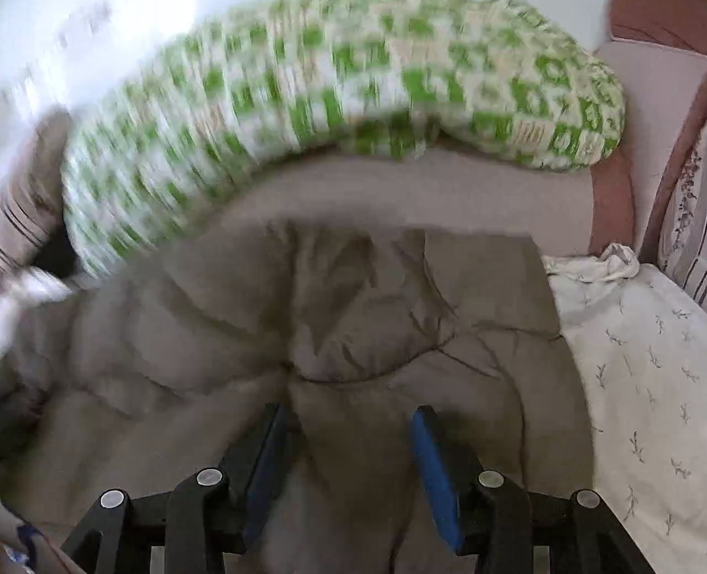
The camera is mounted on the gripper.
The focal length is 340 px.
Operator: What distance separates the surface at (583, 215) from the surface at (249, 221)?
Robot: My estimate is 388 mm.
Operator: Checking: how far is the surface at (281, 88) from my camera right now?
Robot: About 243 mm from the camera.
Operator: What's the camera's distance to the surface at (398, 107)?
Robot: The depth is 230 mm.
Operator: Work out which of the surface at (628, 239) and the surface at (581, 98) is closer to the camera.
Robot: Going with the surface at (581, 98).
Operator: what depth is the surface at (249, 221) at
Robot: Approximately 358 mm.
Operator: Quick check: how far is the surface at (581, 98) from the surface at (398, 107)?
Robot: I get 207 mm.
